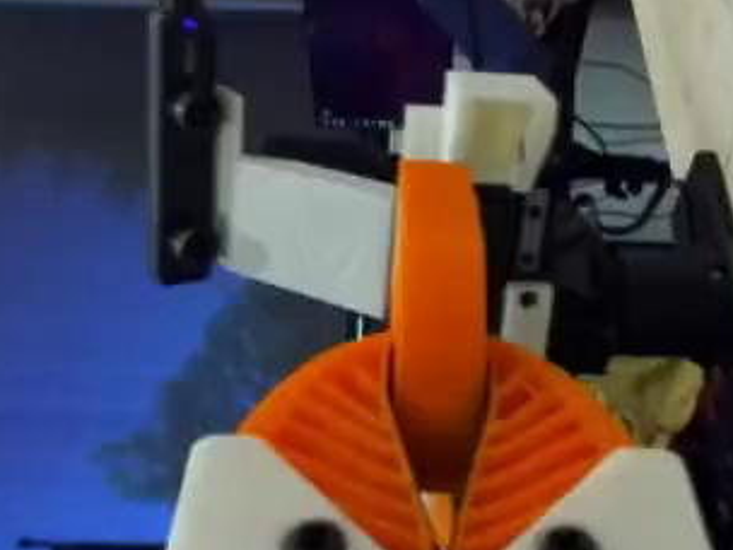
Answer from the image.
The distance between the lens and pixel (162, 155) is 407 mm.
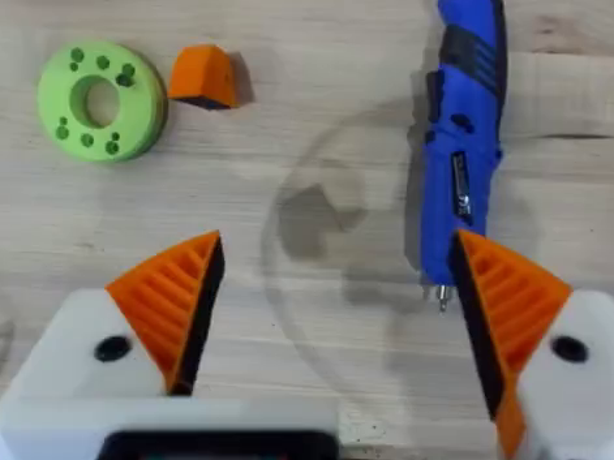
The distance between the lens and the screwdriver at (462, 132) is 315 mm.
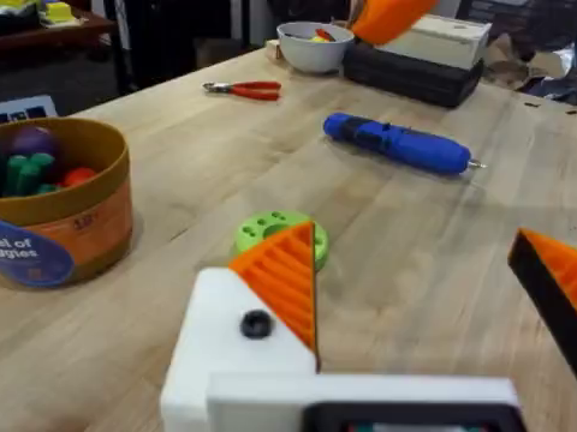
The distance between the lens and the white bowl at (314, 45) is 806 mm.
